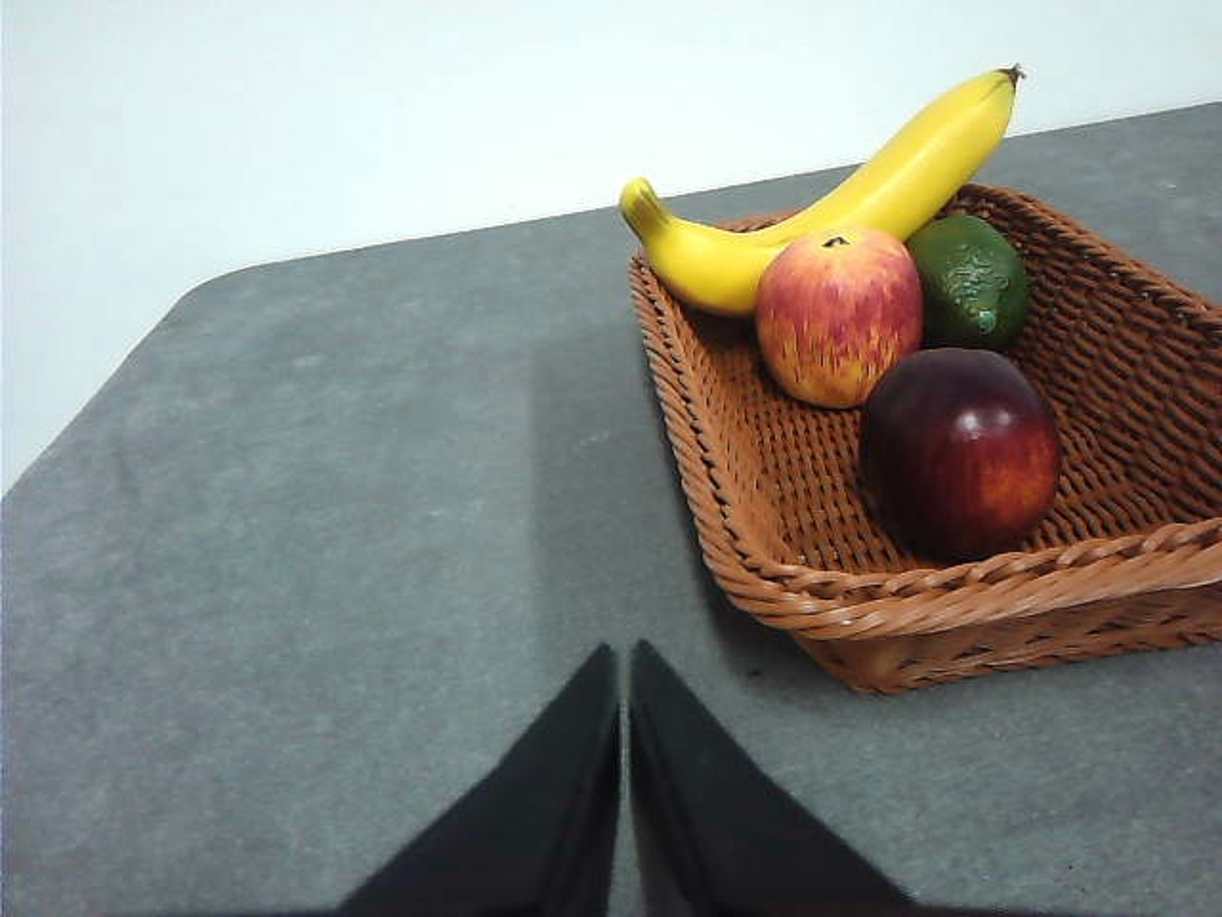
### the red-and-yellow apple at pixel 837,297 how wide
The breadth of the red-and-yellow apple at pixel 837,297 is about 6.6 cm.

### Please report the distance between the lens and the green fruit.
In this image, the depth of the green fruit is roughly 36.7 cm.

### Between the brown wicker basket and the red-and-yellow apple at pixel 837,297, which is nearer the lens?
For the red-and-yellow apple at pixel 837,297 versus the brown wicker basket, closer to the camera is the brown wicker basket.

